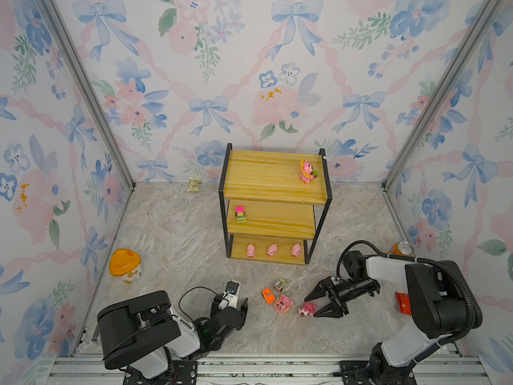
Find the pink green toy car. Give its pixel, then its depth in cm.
(240, 213), 86.0 cm
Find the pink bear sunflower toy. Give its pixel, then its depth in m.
(307, 173), 0.724 m
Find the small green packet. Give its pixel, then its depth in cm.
(193, 186), 120.0 cm
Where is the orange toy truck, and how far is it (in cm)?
(269, 297), 88.1 cm
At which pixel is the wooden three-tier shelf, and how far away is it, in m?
(274, 203), 0.720 m
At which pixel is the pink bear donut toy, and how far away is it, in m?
(282, 304), 0.855 m
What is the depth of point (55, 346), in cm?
78.4
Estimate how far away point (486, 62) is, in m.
0.764
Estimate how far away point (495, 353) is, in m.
0.733
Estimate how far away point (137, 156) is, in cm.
114.4
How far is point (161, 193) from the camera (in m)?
1.194
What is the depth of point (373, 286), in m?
0.763
